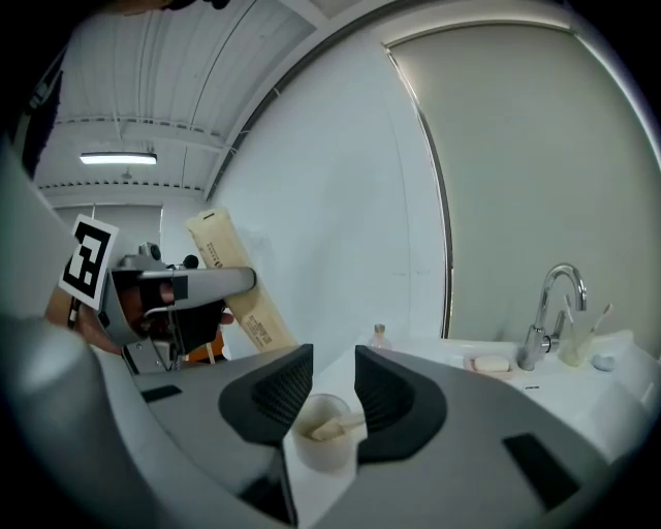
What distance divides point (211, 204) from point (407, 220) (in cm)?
419.0

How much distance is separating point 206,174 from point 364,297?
12.230 ft

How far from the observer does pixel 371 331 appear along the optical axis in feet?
1.770

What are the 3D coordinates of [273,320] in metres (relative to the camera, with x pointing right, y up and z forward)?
(-0.068, -0.064, 0.168)

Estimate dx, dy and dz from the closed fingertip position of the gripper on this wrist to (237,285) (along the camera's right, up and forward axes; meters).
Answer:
(-0.084, 0.034, 0.029)

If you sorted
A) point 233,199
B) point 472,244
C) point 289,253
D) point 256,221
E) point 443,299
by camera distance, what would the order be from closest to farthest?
point 443,299 < point 472,244 < point 289,253 < point 256,221 < point 233,199

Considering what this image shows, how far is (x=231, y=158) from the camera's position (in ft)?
6.313

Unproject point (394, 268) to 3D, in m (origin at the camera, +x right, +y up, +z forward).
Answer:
(0.199, -0.007, 0.482)

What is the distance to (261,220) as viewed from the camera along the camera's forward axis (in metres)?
1.097

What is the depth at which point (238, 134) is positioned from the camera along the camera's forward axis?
4.715 feet

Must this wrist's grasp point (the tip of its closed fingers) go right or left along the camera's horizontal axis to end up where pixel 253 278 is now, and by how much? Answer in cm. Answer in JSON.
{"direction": "left", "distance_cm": 7.6}

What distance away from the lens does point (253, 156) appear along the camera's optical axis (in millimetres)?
1273

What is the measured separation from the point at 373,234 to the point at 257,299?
45.3 cm

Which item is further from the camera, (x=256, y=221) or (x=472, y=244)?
(x=256, y=221)

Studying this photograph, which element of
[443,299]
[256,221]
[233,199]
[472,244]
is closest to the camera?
[443,299]

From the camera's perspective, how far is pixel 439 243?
38.9 cm

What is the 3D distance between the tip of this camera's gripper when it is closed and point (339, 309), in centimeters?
54.8

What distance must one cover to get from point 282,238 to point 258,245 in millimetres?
334

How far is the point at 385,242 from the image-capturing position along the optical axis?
49.7 cm

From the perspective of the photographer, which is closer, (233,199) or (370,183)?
(370,183)

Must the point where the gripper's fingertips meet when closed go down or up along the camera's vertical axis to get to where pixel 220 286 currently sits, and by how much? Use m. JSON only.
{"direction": "up", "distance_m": 0.034}

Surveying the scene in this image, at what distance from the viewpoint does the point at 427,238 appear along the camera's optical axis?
16.18 inches

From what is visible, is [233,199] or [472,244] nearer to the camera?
[472,244]

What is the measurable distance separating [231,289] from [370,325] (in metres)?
0.513

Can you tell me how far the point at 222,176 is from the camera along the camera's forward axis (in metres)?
2.286

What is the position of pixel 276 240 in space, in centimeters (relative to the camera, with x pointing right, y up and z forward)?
(-35.5, 16.3, 95.1)

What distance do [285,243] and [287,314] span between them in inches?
16.85
